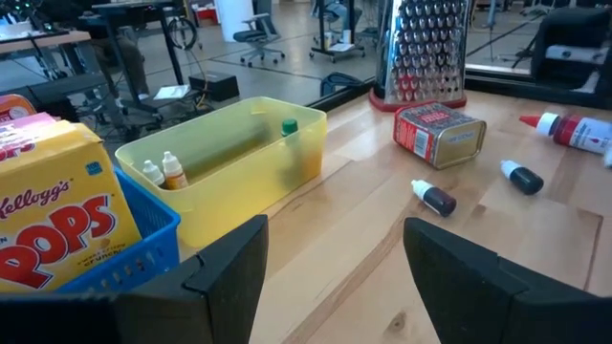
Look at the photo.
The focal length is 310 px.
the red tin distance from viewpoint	323 millimeters.
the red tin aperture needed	103 millimeters.
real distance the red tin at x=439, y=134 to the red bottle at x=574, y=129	167 millimeters.
